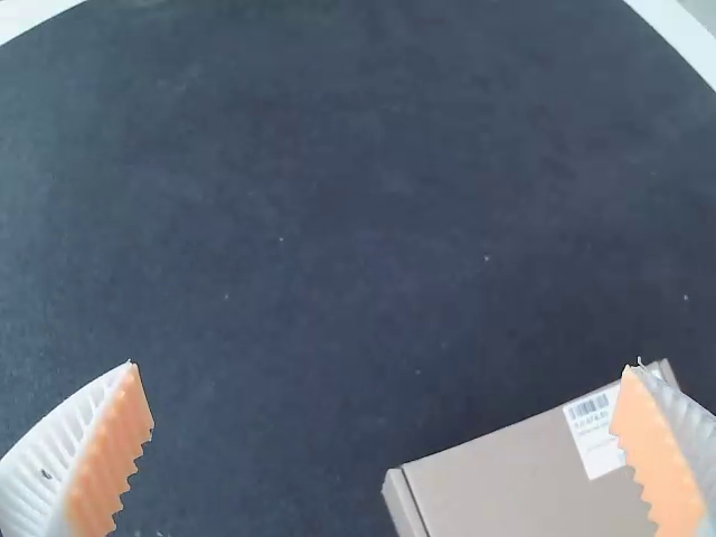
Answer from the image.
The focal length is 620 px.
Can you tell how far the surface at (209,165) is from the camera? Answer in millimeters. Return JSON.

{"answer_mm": 491}

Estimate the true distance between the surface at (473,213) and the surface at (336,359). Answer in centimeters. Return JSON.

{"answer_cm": 16.1}

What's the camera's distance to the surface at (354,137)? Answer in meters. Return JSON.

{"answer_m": 0.512}

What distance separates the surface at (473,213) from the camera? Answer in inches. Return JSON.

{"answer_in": 19.0}

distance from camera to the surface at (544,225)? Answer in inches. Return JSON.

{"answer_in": 19.0}

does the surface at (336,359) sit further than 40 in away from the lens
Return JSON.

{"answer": false}

